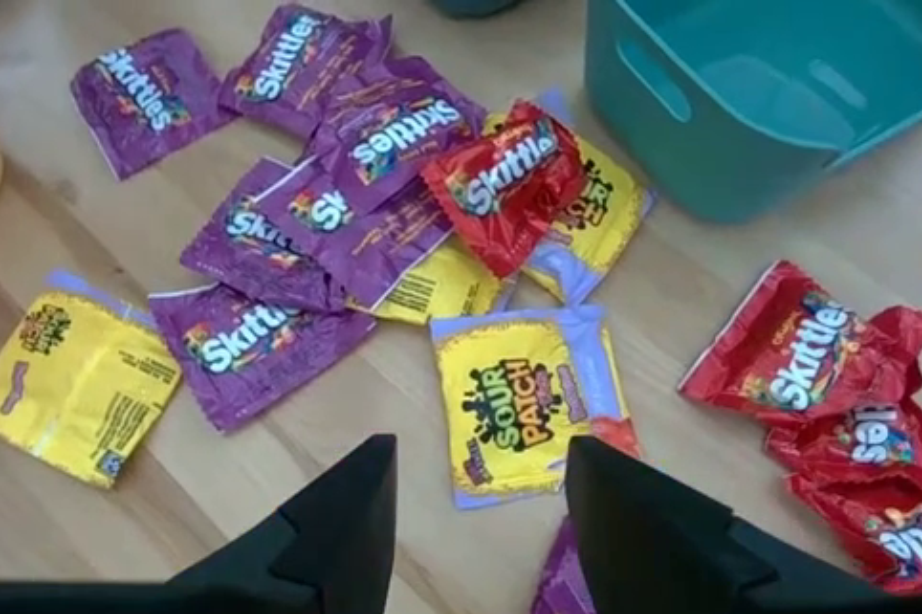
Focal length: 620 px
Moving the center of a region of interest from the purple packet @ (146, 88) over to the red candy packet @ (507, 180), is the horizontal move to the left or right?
Right

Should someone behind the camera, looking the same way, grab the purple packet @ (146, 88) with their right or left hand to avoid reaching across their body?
Left

